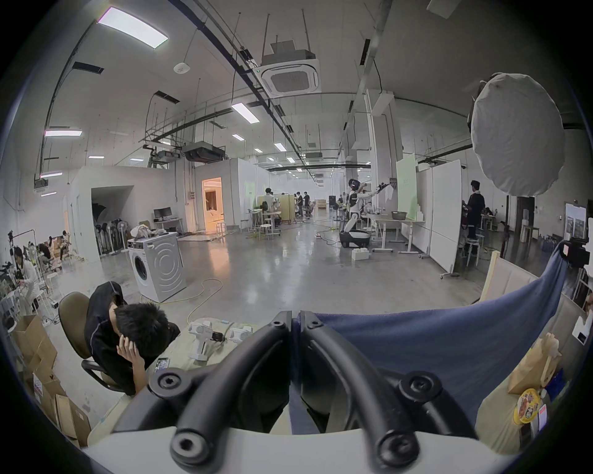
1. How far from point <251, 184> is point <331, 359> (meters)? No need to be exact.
7.56 meters
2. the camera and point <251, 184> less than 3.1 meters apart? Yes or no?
No
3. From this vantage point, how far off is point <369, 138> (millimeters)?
5678 millimeters
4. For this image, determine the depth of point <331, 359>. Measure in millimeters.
61 millimeters
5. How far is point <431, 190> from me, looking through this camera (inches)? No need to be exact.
105 inches
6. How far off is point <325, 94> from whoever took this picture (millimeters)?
4494 millimeters
